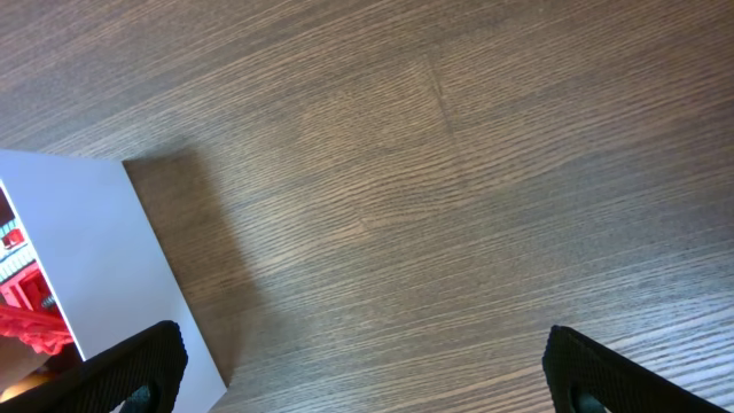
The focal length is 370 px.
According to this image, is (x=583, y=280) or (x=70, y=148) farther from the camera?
(x=70, y=148)

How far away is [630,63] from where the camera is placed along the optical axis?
23.4 centimetres

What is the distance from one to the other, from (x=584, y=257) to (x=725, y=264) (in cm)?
8.4

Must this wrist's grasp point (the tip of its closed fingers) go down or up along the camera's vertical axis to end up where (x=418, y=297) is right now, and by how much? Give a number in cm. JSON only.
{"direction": "down", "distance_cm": 2.9}

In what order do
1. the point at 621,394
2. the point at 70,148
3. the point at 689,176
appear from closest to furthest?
1. the point at 621,394
2. the point at 689,176
3. the point at 70,148

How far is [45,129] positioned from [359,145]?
0.24m

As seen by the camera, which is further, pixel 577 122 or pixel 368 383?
pixel 368 383

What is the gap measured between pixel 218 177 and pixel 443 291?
17.9 centimetres

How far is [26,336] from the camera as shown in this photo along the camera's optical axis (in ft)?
0.70

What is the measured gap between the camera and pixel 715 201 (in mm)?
232

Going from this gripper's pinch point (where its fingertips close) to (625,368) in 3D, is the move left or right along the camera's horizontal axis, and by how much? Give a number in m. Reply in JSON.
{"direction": "right", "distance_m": 0.049}

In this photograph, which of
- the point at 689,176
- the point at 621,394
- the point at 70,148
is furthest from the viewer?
the point at 70,148

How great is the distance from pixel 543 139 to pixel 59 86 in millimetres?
356

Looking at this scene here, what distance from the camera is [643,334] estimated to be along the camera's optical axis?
0.24m

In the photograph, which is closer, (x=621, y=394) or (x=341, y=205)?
(x=621, y=394)

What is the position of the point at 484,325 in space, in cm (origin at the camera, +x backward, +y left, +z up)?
(-25.1, -8.2, -8.1)

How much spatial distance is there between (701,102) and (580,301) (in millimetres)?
145

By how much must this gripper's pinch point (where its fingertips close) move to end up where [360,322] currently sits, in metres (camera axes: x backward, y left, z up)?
(-0.167, 0.002, -0.048)

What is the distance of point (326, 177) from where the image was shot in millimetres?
260

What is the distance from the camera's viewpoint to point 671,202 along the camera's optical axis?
0.23m

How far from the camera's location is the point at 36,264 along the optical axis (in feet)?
0.70

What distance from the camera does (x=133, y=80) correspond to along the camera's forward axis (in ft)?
0.90

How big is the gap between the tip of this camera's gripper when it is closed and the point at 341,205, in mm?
169

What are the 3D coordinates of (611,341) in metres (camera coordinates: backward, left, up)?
(-0.242, -0.163, -0.090)

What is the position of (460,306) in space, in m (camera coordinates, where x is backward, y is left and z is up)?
(-0.253, -0.066, -0.069)

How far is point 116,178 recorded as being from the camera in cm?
26.0

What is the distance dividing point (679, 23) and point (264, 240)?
0.30 metres
